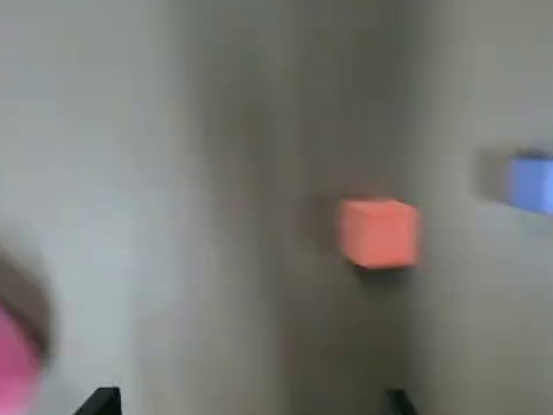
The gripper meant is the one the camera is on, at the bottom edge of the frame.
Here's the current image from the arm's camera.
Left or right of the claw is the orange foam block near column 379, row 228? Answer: right
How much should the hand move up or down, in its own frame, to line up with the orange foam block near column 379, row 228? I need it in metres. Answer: up 0.035 m
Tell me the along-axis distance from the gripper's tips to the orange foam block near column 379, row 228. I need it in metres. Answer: 0.332 m
